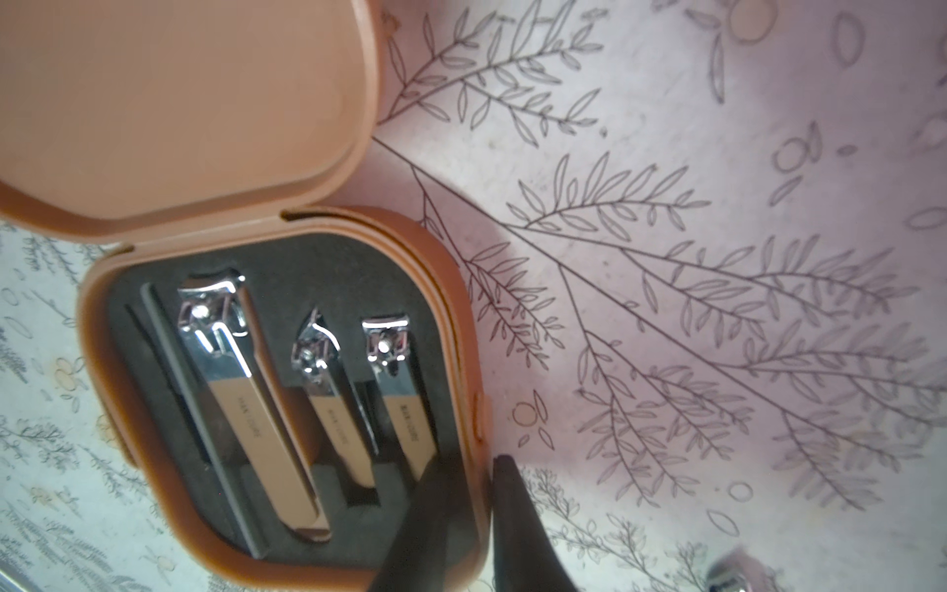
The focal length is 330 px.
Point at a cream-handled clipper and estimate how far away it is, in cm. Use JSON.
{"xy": [215, 307], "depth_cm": 8.2}
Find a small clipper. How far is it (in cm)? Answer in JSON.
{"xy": [386, 331], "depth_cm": 8.2}
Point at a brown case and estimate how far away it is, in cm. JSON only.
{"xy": [232, 93], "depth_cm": 7.4}
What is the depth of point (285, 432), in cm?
9.6
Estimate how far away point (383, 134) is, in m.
0.080
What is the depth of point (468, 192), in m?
0.082
